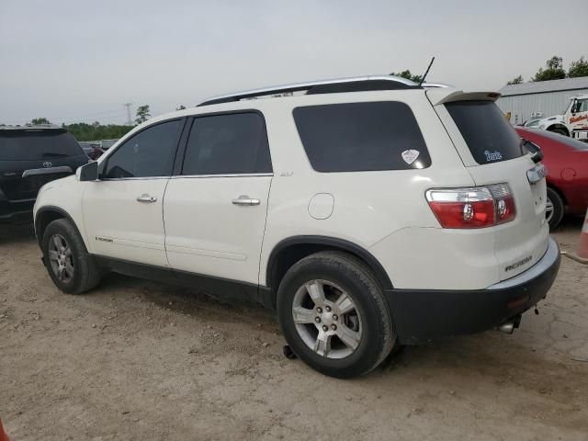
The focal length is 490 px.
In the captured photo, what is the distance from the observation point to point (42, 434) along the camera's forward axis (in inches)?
108

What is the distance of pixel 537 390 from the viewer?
297 centimetres

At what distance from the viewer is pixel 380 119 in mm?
2947

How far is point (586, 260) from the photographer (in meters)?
5.25

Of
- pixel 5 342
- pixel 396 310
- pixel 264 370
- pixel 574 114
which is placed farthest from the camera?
pixel 574 114

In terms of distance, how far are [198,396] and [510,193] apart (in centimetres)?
221

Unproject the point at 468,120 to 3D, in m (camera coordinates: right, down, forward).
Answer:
(1.03, -0.59, 2.92)

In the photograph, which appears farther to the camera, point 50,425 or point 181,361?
point 181,361

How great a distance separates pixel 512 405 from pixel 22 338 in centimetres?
368

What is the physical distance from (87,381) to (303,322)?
149 cm

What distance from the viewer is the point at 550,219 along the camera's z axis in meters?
6.41

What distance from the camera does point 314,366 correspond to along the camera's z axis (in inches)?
127

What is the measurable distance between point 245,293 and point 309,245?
0.68 m

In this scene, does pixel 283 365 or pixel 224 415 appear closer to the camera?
pixel 224 415

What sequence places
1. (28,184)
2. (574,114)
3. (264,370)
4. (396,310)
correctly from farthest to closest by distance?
(574,114), (28,184), (264,370), (396,310)

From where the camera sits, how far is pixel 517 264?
2.77 meters

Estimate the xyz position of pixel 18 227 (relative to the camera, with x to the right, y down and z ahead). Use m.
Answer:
(-4.87, 0.12, 8.75)

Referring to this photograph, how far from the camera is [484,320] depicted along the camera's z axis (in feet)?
8.80

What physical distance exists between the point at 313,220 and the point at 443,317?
92 cm

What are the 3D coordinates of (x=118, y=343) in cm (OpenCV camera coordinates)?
(-137, 96, 388)

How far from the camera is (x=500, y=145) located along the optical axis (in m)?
3.06

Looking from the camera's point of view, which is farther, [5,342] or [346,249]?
[5,342]

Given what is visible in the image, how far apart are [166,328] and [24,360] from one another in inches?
41.4
